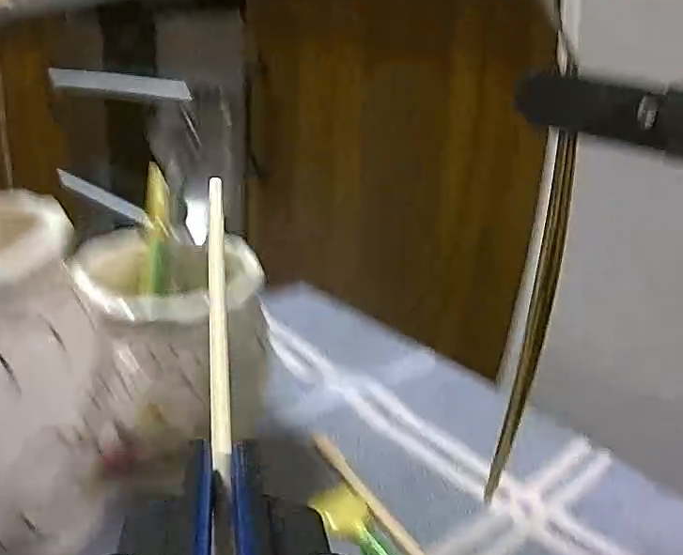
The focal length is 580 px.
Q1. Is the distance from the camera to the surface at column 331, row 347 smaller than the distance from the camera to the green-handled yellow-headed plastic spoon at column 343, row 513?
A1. no

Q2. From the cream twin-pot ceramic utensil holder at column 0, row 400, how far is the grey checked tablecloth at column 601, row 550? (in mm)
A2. 259 mm

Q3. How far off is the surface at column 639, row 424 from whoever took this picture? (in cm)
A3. 34.5 cm

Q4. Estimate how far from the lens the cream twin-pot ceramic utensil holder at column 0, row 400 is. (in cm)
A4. 15.2 cm

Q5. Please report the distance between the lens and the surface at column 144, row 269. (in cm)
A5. 25.5 cm

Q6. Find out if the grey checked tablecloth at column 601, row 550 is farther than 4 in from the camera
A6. yes

